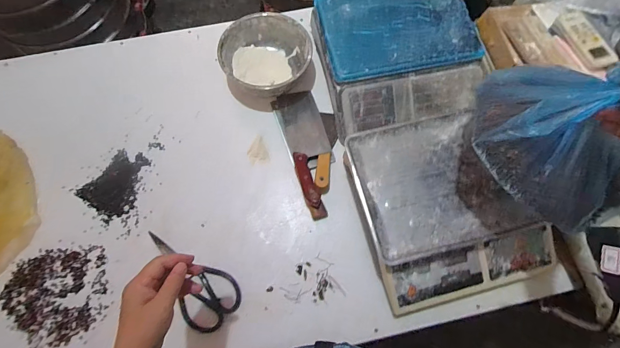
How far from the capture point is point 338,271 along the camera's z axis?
636 mm

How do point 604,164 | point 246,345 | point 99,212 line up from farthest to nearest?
point 99,212, point 246,345, point 604,164

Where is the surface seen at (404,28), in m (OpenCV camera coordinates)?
(0.203, -0.312, 0.697)

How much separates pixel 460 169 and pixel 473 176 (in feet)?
0.08

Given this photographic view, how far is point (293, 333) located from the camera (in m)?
0.59

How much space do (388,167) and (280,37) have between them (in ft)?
1.45

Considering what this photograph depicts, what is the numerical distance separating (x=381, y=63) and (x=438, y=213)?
323 millimetres

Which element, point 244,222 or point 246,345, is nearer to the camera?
point 246,345

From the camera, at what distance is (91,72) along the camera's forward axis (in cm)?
82.5

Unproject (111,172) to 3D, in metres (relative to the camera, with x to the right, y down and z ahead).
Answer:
(-0.429, -0.003, 0.701)

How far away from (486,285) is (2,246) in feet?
3.05

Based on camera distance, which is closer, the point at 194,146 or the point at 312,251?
the point at 312,251

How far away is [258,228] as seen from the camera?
2.192 ft

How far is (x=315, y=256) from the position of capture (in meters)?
0.65

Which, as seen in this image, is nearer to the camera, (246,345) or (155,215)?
(246,345)

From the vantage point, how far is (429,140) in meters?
0.61

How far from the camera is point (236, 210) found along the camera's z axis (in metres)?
0.68

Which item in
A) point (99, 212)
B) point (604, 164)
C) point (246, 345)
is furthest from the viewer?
point (99, 212)

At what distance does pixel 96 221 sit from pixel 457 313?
73.9 cm

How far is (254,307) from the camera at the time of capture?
61.5 centimetres

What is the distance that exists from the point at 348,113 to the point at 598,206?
1.399 ft

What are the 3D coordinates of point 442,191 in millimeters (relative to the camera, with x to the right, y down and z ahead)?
(236, 32, 583)

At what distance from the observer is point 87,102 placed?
83.6 cm
